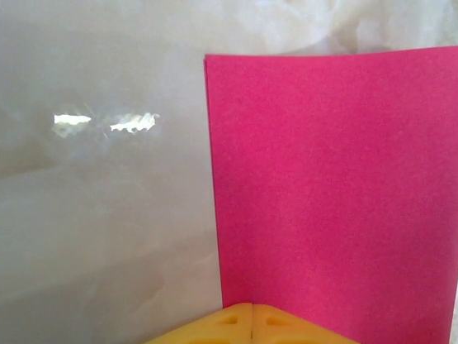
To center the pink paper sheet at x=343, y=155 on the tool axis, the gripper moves twenty-six millimetres to the right and forty-three millimetres up.
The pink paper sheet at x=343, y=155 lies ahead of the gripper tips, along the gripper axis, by twenty millimetres.
